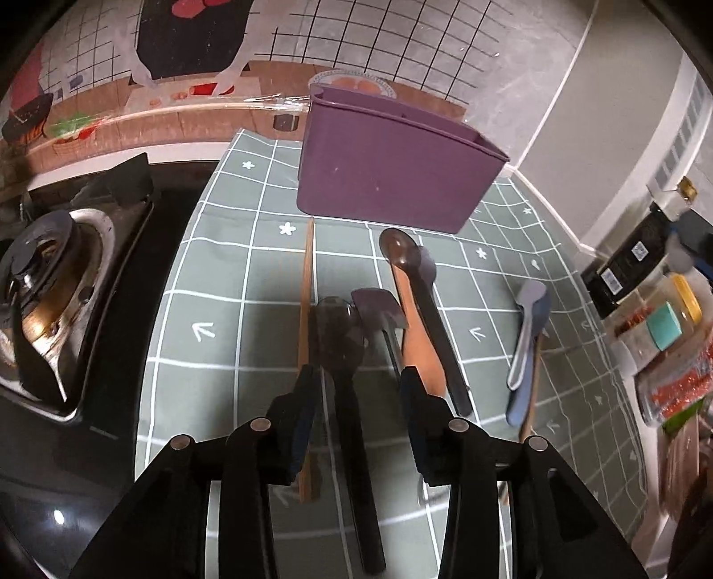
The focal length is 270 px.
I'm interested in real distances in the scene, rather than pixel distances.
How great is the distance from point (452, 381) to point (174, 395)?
173mm

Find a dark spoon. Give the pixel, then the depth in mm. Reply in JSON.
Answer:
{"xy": [341, 339], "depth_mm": 173}

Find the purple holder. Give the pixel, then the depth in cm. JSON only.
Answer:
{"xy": [392, 165], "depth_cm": 20.3}

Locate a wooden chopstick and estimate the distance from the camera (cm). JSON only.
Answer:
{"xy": [305, 311], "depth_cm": 17.7}

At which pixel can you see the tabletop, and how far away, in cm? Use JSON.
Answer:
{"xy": [210, 294], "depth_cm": 16.1}

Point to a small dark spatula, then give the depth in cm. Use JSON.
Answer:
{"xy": [379, 312], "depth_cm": 19.0}

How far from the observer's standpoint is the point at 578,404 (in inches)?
7.26

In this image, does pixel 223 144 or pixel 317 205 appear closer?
pixel 317 205

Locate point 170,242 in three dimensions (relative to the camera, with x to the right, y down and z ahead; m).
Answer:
(-0.145, -0.045, 0.173)

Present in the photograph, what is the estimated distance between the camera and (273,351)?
0.509 feet

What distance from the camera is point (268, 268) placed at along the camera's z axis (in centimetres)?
18.8

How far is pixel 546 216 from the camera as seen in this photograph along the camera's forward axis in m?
0.334

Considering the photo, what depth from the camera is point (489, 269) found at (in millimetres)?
263

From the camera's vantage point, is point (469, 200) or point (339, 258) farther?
point (469, 200)

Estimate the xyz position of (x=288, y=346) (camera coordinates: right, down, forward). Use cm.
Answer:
(-4.1, 2.7, 16.0)

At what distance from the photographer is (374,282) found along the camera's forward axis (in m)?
0.209

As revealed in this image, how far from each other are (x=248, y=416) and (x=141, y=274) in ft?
0.421

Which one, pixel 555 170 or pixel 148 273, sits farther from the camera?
pixel 555 170

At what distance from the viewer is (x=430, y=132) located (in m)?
0.179

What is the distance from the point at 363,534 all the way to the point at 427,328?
0.140m

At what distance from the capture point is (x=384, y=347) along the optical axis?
17.7 cm

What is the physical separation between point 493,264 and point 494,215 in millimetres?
124
